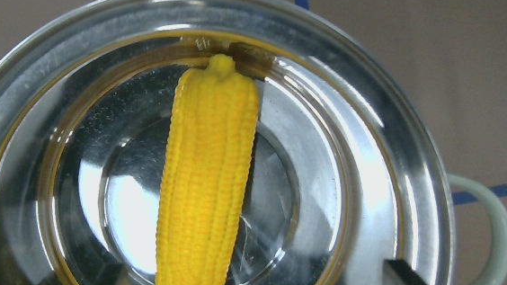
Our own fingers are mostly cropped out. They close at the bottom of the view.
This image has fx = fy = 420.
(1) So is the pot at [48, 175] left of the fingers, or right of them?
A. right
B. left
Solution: B
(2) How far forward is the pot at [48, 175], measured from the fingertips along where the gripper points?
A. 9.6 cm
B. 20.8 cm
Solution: A
